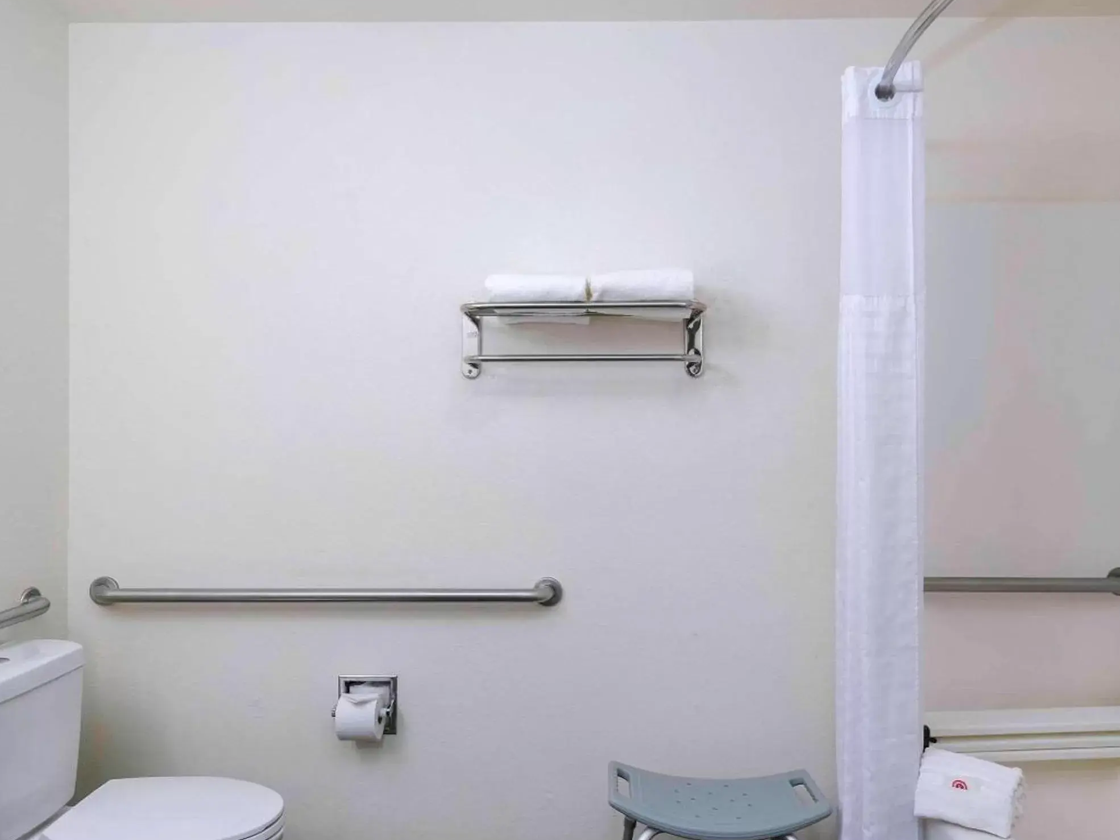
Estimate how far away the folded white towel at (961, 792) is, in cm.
154.1
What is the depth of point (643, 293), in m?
1.774
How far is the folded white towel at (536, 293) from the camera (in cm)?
178.4
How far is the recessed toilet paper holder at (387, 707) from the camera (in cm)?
196.5
